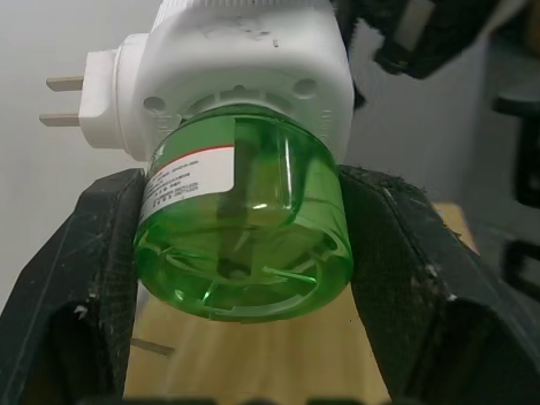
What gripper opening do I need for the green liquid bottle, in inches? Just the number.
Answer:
1.4
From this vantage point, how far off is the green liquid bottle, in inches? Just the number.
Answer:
2.9
